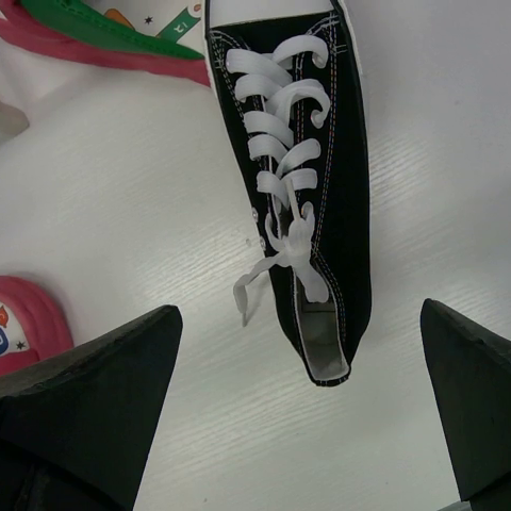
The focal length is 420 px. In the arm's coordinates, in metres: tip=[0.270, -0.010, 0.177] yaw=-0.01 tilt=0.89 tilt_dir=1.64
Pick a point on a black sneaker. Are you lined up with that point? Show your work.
Black sneaker: pixel (282, 59)
Where the gripper would land if lowered vertically: (321, 294)
Error right in the picture ≈ -0.016 m
Error up in the picture ≈ 0.121 m
Picture right, in the arm's axes = (cos(yaw), sin(yaw)) = (cos(-0.01), sin(-0.01)) = (1.000, -0.010)
Picture up, in the arm's axes = (-sin(yaw), cos(yaw)) = (0.010, 1.000)
Move = error right * picture right + error up * picture up = -0.016 * (1.000, -0.010) + 0.121 * (0.010, 1.000) = (-0.015, 0.121) m
Goal = tip + move = (0.270, -0.010) + (-0.015, 0.121) = (0.255, 0.111) m
Length of the move = sqrt((-0.015)^2 + 0.121^2) = 0.122 m
Lined up (within 0.02 m)? 0.122 >= 0.02, so no
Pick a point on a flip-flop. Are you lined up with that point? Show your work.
Flip-flop: pixel (19, 329)
Where the gripper would land if lowered vertically: (321, 294)
Error right in the picture ≈ -0.218 m
Error up in the picture ≈ -0.027 m
Picture right, in the arm's axes = (cos(yaw), sin(yaw)) = (cos(-0.01), sin(-0.01)) = (1.000, -0.010)
Picture up, in the arm's axes = (-sin(yaw), cos(yaw)) = (0.010, 1.000)
Move = error right * picture right + error up * picture up = -0.218 * (1.000, -0.010) + (-0.027) * (0.010, 1.000) = (-0.218, -0.025) m
Goal = tip + move = (0.270, -0.010) + (-0.218, -0.025) = (0.052, -0.035) m
Length of the move = sqrt((-0.218)^2 + (-0.025)^2) = 0.219 m
Lined up (within 0.02 m)? 0.219 >= 0.02, so no
